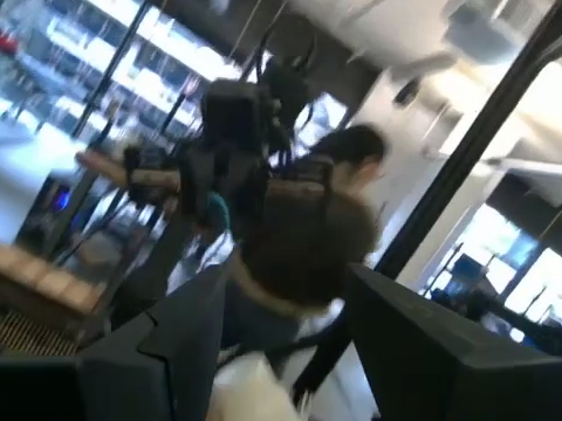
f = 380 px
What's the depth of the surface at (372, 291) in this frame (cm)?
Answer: That's 8.8 centimeters.
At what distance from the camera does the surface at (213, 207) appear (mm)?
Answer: Estimated at 278 millimeters.
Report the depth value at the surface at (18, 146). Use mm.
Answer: Approximately 3536 millimeters.
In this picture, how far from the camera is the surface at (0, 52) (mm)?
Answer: I'd say 3731 millimeters.
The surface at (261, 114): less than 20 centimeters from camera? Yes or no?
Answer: No
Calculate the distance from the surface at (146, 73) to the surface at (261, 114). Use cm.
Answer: Roughly 412.6 centimeters in a straight line.
